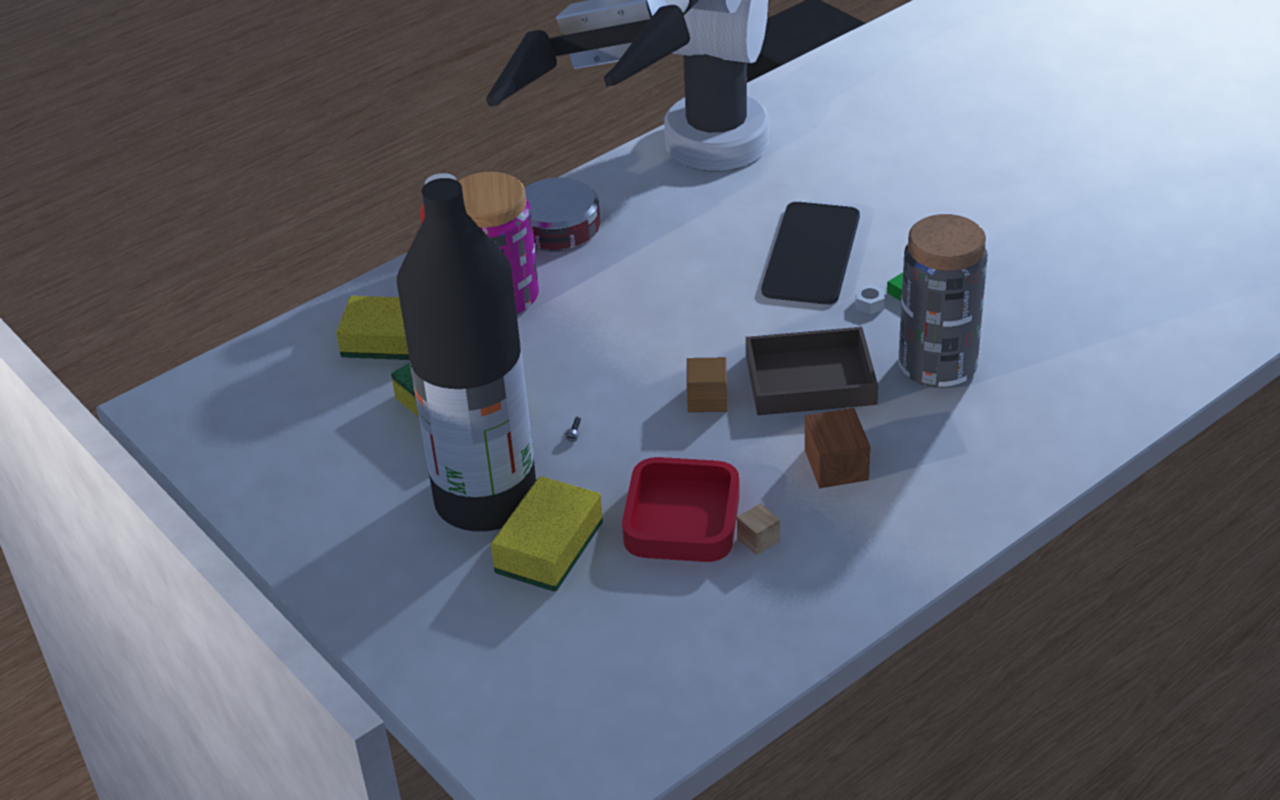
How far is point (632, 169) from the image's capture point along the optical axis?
6.331ft

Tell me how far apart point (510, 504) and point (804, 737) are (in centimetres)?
96.4

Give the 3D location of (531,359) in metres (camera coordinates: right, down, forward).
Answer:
(-0.099, -0.037, 1.704)

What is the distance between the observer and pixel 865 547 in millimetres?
1503

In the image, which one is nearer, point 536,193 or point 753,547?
point 753,547

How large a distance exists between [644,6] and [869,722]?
119.6cm

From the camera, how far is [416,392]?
1.473 m

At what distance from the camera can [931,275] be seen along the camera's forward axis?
156.4 centimetres

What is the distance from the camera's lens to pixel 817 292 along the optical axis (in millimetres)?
1745

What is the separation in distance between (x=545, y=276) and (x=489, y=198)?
13.3 cm

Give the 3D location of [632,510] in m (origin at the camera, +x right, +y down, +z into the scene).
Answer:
(-0.006, 0.090, 1.519)

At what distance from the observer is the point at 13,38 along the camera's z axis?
3839 mm

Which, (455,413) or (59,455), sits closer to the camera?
(59,455)

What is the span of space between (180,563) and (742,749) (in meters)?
0.440

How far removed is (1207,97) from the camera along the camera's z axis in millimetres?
1979

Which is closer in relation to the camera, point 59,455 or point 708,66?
point 59,455

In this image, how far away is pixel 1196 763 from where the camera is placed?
2312 mm
